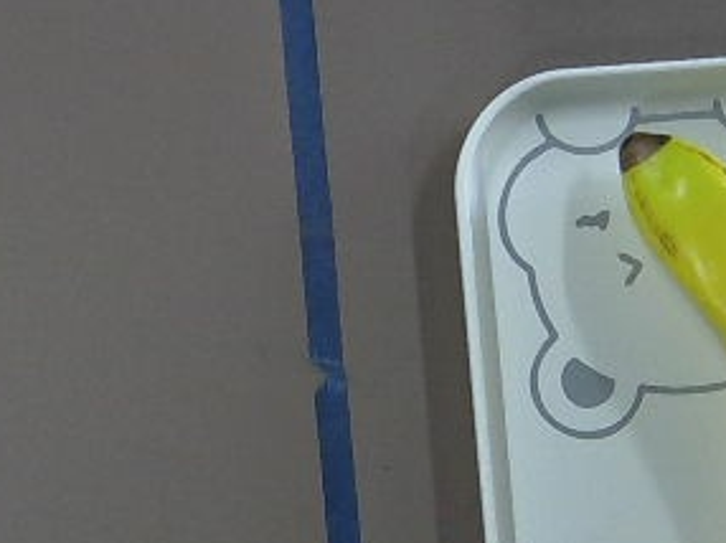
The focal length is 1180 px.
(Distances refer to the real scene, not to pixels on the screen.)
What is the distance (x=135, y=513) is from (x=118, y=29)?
0.14 m

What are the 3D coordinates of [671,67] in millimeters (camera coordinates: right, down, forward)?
(91, -61, 360)

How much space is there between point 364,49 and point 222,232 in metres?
0.07

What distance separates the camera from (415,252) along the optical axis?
14.09 inches

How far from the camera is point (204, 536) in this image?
0.35m

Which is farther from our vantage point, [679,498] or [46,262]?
[679,498]

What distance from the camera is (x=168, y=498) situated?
0.35 m

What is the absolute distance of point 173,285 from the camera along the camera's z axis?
0.35 meters

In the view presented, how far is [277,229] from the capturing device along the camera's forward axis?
1.152ft

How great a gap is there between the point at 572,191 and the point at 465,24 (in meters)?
0.06

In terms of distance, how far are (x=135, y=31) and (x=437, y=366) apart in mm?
135

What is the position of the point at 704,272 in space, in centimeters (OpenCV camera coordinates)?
(9.6, 0.0, 34.4)

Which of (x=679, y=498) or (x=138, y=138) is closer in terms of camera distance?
(x=138, y=138)

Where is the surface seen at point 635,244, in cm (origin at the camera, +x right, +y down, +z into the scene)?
(8.2, -0.8, 36.8)

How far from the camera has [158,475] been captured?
347 mm

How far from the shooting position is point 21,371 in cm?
34.0

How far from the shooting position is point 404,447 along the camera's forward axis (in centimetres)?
35.8

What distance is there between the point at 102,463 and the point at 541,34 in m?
0.18

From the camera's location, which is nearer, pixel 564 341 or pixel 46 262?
pixel 46 262

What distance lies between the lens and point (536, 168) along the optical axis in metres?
0.36

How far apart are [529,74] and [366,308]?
0.09 metres
